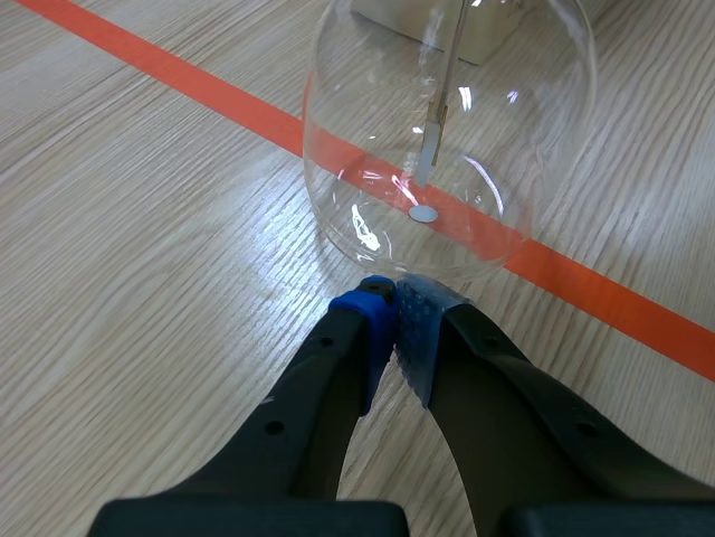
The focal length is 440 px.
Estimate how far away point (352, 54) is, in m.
0.241
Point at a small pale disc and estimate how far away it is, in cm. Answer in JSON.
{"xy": [420, 213], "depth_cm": 18.9}
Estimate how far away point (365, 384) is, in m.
0.110
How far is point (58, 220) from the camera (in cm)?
18.5
